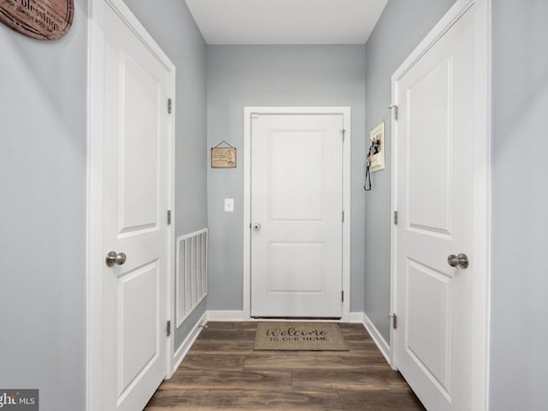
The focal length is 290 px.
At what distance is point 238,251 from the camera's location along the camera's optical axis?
2.82m

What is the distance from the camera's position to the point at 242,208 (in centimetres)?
282

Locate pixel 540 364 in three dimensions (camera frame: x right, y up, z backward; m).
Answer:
(0.84, -0.50, -0.91)

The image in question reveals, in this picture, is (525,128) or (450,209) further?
(450,209)

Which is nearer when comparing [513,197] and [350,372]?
[513,197]

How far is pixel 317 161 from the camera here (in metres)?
2.77

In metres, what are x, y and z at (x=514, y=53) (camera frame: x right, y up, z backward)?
(0.82, 0.52, -0.98)

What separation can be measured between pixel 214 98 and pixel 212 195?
922mm

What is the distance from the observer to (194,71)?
7.96 ft

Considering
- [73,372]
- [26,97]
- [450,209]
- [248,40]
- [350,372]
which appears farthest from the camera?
[248,40]

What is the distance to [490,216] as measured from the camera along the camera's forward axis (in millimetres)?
1077

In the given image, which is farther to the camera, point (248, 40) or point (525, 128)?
point (248, 40)

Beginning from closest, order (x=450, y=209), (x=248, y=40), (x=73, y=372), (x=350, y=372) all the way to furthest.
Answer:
(x=73, y=372)
(x=450, y=209)
(x=350, y=372)
(x=248, y=40)

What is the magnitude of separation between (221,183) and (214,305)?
1.17 metres

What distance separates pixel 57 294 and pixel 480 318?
4.98ft

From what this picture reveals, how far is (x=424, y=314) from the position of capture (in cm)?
162

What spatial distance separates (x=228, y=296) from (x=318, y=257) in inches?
36.9

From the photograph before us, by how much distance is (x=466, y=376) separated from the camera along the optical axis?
4.01ft

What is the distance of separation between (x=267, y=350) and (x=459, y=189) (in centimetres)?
174

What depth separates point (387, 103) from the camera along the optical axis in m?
2.17

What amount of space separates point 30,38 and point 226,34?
206 centimetres

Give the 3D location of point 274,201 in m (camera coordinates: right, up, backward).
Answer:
(0.01, 0.04, -2.80)

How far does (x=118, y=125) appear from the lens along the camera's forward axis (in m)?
1.33
